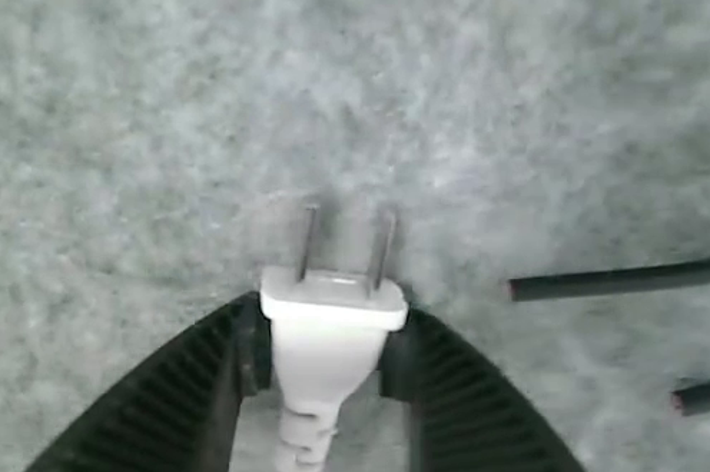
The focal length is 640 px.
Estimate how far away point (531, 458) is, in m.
0.086
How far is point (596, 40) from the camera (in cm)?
10.0
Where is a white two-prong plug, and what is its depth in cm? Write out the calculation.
Position in the image: (331, 318)
Edges: (272, 346), (387, 335)
Span in pixels = sqrt((387 - 272)**2 + (346 - 335)**2) = 116 px
Physical span ~ 2.0 cm
Distance = focal length * physical span / span in pixels = 640 * 2.0 / 116 = 11.0 cm
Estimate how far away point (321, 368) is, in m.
0.112
